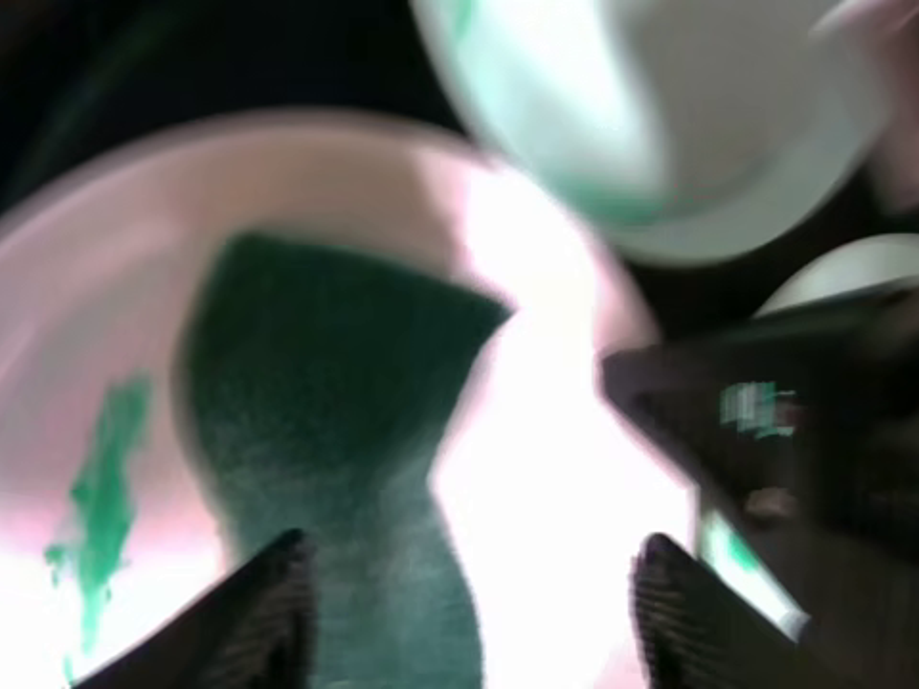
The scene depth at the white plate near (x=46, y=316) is 13 centimeters.
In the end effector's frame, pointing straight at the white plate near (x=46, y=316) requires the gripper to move up.
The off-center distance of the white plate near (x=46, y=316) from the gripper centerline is 9 centimeters to the left.
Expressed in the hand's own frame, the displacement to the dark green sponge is 3 centimeters to the left, 1 centimeter up and 7 centimeters forward.
